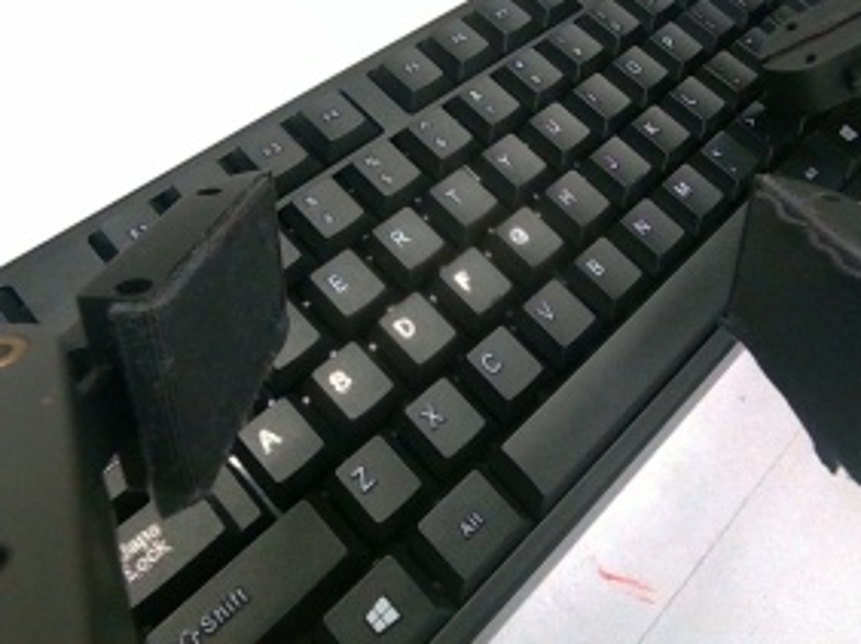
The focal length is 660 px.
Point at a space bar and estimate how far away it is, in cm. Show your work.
Pixel: (557, 444)
Edges: (610, 339), (661, 386)
Size in pixels = √((661 - 610)² + (386 - 339)²) = 69 px
Physical size ≈ 1.6 cm
Depth = focal length × physical size / size in pixels = 660 × 1.6 / 69 = 15.3 cm
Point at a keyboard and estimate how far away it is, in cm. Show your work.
Pixel: (520, 163)
Edges: (368, 59), (611, 483)
Size in pixels = √((611 - 368)² + (483 - 59)²) = 489 px
Physical size ≈ 13.0 cm
Depth = focal length × physical size / size in pixels = 660 × 13.0 / 489 = 17.5 cm
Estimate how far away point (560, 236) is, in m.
0.17
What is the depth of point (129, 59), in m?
0.20
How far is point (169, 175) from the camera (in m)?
0.16
